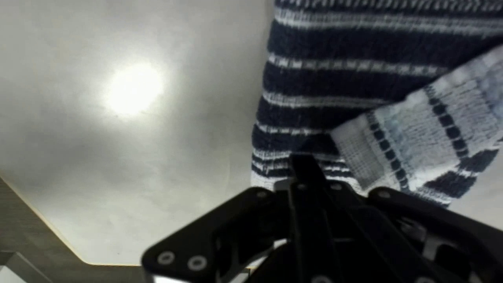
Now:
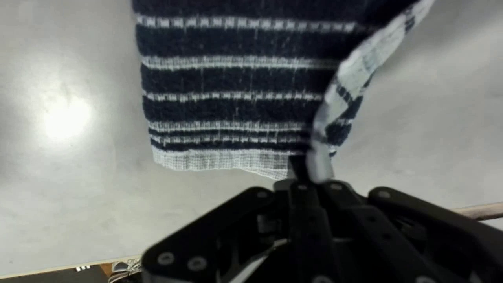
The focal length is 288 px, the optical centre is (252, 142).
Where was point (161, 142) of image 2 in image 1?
[264, 170]
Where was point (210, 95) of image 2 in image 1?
[323, 131]
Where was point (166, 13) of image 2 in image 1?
[301, 55]
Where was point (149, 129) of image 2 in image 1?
[253, 155]
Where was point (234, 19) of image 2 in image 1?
[370, 63]
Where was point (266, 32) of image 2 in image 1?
[401, 76]
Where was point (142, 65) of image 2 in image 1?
[262, 99]
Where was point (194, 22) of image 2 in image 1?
[327, 65]
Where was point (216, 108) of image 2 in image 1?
[325, 142]
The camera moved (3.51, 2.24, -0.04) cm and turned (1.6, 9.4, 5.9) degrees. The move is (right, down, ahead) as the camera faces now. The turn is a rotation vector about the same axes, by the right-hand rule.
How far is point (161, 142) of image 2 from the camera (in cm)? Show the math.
Same point in image 1: (264, 170)
Lens distortion: small
Corrected for the turn = (264, 170) rotated by (-1.6, -9.4, -5.9) degrees = (220, 179)
Parallax in x = 220 - 161 = 59 px
Pixels from centre = 220 - 252 = -32 px
Depth = (focal length · move right - pixels from centre · move ahead) / parallax = (288 · 3.51 - (-32) · (-0.04)) / 59 = (1010.88 - 1.28) / 59 = 1009.6 / 59 = 17.1 cm
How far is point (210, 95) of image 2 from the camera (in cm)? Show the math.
Same point in image 1: (323, 131)
Lens distortion: small
Corrected for the turn = (323, 131) rotated by (-1.6, -9.4, -5.9) degrees = (273, 135)
Parallax in x = 273 - 210 = 63 px
Pixels from centre = 273 - 252 = 21 px
Depth = (focal length · move right - pixels from centre · move ahead) / parallax = (288 · 3.51 - 21 · (-0.04)) / 63 = (1010.88 - (-0.84)) / 63 = 1011.72 / 63 = 16.1 cm
